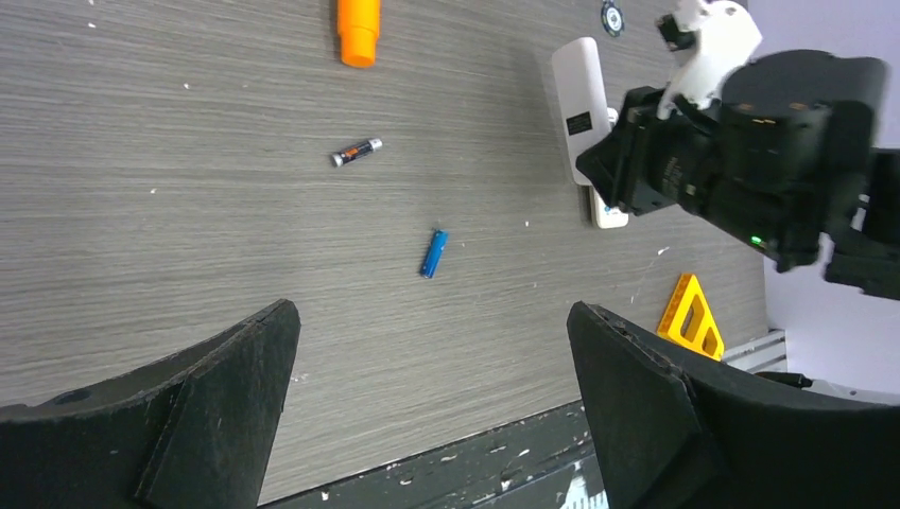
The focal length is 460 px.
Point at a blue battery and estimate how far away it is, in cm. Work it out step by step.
Pixel: (438, 241)
Edge pixels: (426, 277), (442, 231)
Apparent size = sqrt((442 - 426)^2 + (277 - 231)^2) = 49 px
True size ≈ 4.2 cm
Distance = focal length * true size / apparent size = 460 * 4.2 / 49 = 39.4 cm
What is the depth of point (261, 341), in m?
0.11
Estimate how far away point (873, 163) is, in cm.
26.4
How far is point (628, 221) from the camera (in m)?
0.55
